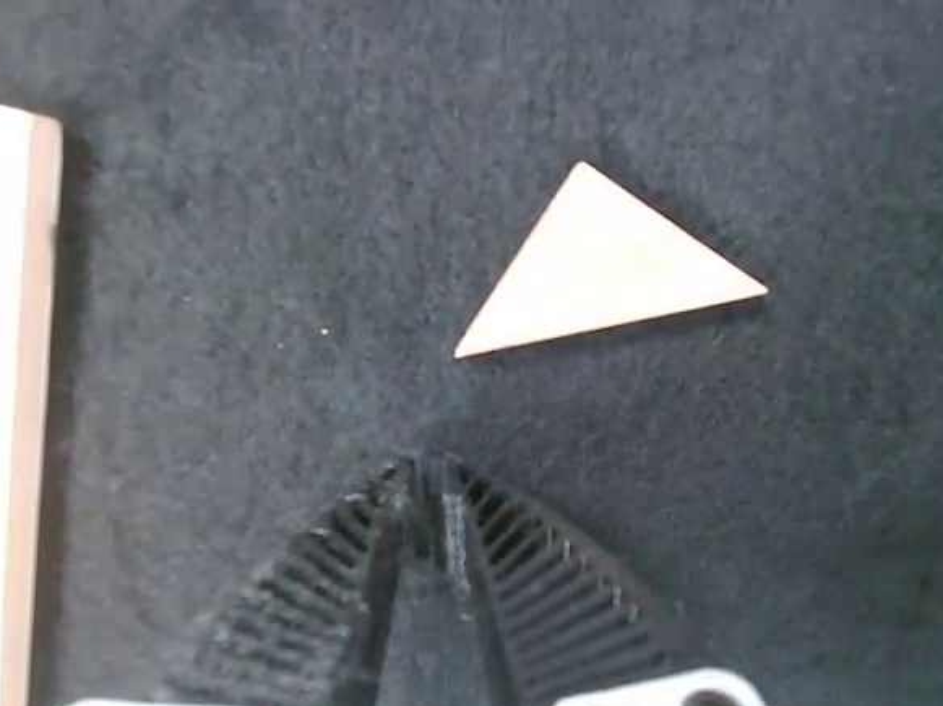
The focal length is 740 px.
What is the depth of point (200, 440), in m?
0.125
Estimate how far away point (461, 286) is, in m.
0.120
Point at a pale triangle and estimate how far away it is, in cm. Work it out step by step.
Position in the image: (606, 268)
Edges: (578, 163), (612, 327)
Size in the image = √((612 − 578)² + (327 − 163)²) = 167 px
True size ≈ 2.6 cm
Depth = focal length × true size / size in the image = 740 × 2.6 / 167 = 11.5 cm
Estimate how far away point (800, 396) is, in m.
0.123
